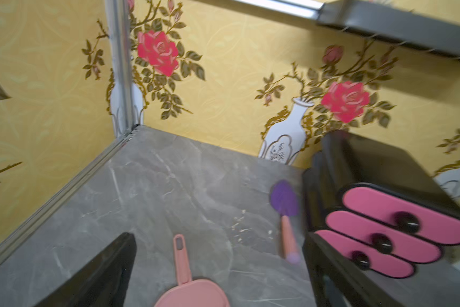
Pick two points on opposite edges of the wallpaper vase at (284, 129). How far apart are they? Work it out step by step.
Physical span ~ 11.6 cm
Opposite edges: (273, 125), (305, 138)
Span in pixels = sqrt((305 - 273)**2 + (138 - 125)**2) = 35 px
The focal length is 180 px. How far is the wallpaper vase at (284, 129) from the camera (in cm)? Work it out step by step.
Depth = focal length * physical span / span in pixels = 180 * 11.6 / 35 = 59.7 cm
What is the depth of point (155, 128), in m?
0.653
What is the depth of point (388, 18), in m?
0.282
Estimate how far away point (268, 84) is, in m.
0.517
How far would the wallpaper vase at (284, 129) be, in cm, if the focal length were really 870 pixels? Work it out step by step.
Depth = focal length * physical span / span in pixels = 870 * 11.6 / 35 = 288.3 cm
